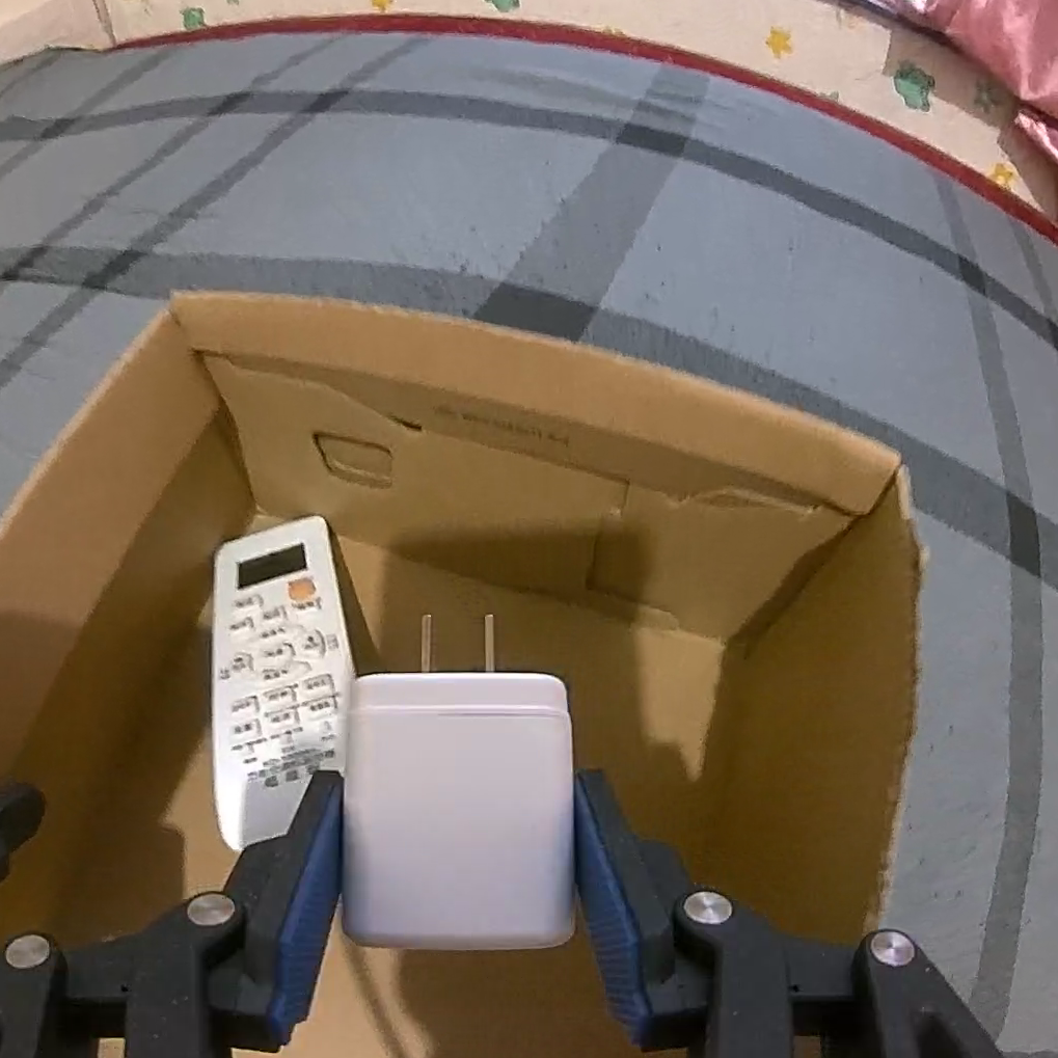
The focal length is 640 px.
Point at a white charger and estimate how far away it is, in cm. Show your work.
Location: (457, 762)
Edge pixels: (345, 782), (572, 782)
Size in pixels = 572 - 345 = 227 px
Real size ≈ 4.0 cm
Depth = focal length * real size / size in pixels = 640 * 4.0 / 227 = 11.3 cm
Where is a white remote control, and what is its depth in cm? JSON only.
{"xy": [277, 617], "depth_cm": 21.2}
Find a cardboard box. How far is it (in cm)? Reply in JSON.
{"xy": [681, 546], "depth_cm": 19.0}
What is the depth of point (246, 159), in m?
0.41
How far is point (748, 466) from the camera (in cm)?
14.8
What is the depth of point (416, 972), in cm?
18.7
